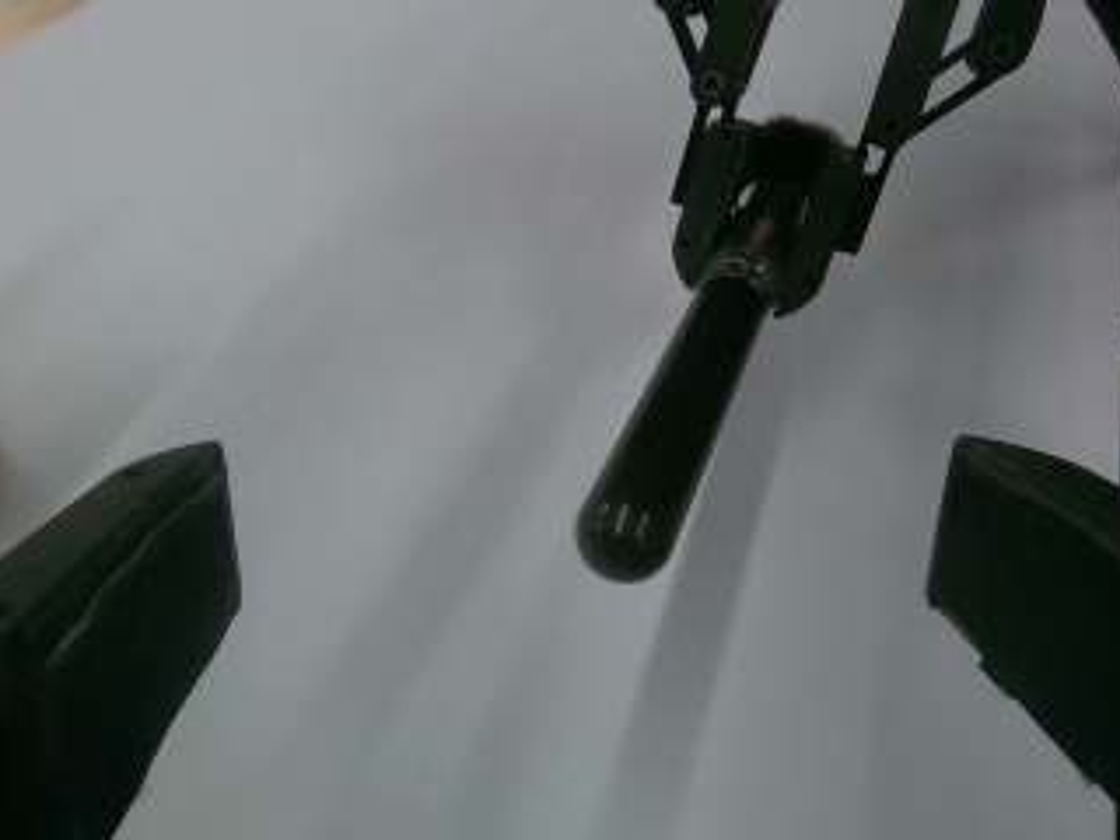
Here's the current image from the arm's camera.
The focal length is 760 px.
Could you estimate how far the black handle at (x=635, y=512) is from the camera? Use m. approx. 0.120 m
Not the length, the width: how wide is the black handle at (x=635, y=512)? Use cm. approx. 1.4 cm
